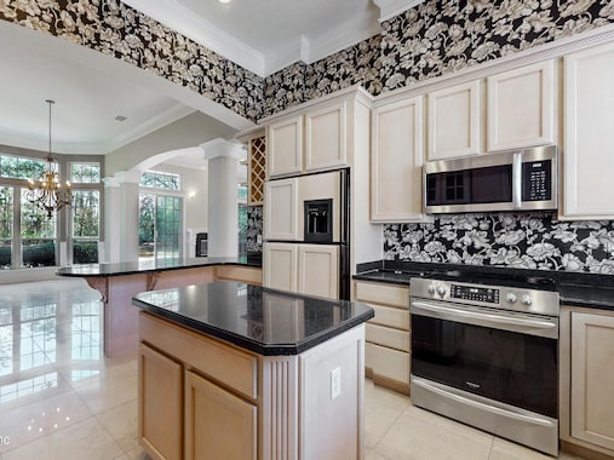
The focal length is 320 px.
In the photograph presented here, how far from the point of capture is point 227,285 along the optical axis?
2110 millimetres

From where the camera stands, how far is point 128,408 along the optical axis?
2245mm

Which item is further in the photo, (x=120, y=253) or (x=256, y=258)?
(x=120, y=253)

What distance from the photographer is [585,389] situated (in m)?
1.95

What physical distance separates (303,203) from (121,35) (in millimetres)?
2143

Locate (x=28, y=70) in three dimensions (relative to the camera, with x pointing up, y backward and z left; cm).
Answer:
(210, -387, 367)

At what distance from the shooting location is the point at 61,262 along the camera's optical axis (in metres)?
7.54

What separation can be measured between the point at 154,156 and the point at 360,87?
185 inches

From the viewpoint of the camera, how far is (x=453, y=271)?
2.90 m

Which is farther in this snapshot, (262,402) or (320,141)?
(320,141)

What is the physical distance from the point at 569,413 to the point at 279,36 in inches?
158

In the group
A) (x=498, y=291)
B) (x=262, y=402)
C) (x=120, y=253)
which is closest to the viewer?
(x=262, y=402)

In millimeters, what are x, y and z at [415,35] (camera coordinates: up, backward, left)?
(1756, -2970, -965)

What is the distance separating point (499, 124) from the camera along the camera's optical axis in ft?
8.09

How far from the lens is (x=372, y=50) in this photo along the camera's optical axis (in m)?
3.32

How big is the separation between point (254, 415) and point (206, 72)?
3.35m

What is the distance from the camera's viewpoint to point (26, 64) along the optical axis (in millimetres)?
3727

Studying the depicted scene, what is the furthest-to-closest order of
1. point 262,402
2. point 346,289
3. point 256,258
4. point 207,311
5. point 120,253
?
point 120,253, point 256,258, point 346,289, point 207,311, point 262,402

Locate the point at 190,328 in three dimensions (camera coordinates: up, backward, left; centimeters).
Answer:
(-43, -134, 51)

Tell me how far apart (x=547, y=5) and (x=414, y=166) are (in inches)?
55.1

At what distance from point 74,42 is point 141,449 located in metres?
2.91

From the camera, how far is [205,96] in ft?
10.9

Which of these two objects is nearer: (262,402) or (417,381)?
(262,402)
